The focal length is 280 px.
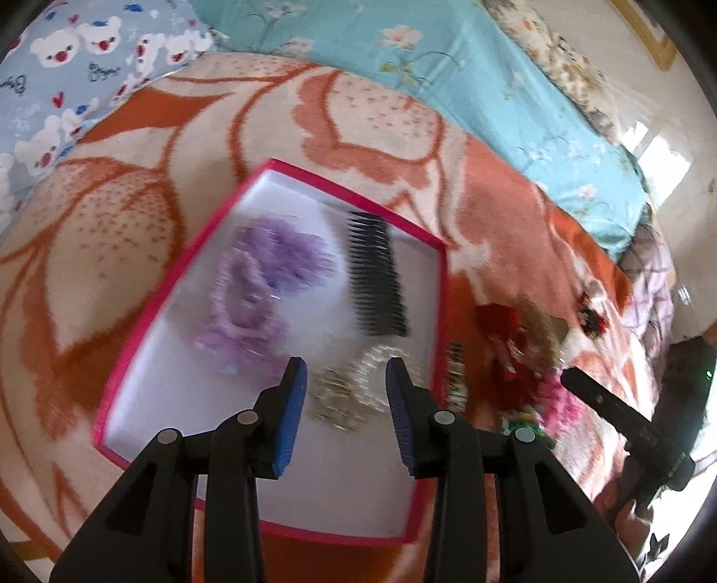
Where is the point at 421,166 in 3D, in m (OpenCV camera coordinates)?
(0.119, -0.196, 0.383)

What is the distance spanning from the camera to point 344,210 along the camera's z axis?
0.904ft

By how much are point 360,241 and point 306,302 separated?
0.083 m

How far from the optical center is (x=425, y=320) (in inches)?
9.64

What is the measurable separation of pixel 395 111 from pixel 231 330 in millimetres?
417

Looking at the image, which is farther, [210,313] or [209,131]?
[209,131]

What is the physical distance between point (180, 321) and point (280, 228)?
0.104 m

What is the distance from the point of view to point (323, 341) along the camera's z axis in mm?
203

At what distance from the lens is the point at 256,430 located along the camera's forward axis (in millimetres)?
72

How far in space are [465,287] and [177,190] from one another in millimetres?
341

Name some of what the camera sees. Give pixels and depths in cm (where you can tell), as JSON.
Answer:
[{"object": "pearl bracelet", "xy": [381, 367]}, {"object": "black comb", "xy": [374, 278], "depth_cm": 24.5}, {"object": "pink-rimmed white box", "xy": [134, 340], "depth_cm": 12.8}]

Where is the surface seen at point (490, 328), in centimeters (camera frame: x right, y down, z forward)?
(16.2, 3.9, 27.5)

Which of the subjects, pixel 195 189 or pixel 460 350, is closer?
pixel 195 189

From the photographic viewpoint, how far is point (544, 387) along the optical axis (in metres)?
0.231

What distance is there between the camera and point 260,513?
0.124m

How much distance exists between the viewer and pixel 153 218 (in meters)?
0.197

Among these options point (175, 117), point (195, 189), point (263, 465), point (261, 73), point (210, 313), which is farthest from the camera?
point (261, 73)

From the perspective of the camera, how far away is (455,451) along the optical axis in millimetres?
61
